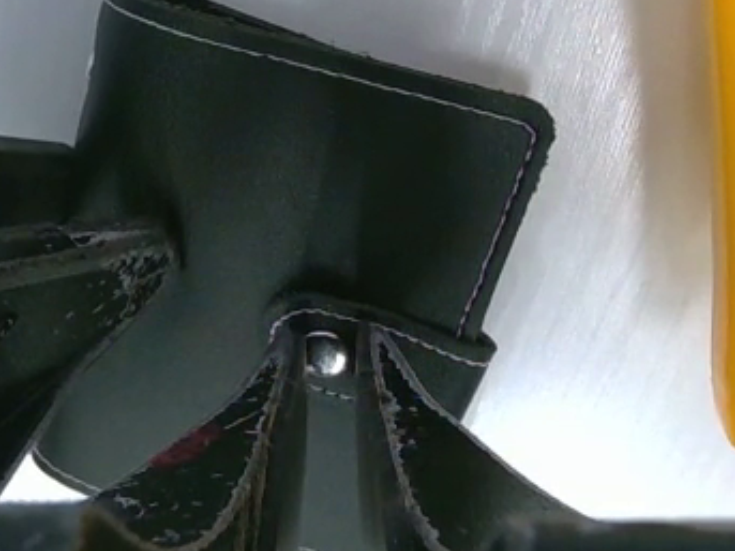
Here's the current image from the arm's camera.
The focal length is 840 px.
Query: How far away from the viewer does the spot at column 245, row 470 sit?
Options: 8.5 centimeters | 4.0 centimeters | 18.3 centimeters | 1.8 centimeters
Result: 8.5 centimeters
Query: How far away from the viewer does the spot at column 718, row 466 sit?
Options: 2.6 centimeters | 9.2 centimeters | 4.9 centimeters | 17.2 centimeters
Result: 17.2 centimeters
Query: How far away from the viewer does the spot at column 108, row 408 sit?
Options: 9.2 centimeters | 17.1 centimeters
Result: 17.1 centimeters
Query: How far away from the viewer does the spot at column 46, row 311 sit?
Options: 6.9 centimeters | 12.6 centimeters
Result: 12.6 centimeters
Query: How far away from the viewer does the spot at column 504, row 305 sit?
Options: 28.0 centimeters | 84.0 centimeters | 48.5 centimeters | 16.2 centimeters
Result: 16.2 centimeters
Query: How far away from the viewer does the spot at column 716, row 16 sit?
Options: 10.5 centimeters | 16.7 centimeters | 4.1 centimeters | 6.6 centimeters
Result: 10.5 centimeters
